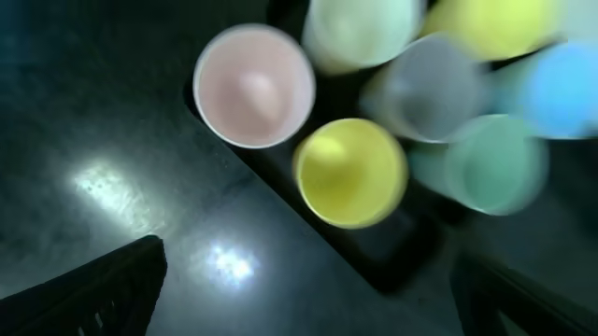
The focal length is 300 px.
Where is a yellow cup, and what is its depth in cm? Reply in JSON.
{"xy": [349, 162], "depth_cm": 25.9}
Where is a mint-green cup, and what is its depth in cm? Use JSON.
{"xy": [484, 169], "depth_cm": 25.4}
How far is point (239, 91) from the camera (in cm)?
22.8
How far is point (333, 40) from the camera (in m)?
0.208
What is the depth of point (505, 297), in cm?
7.3
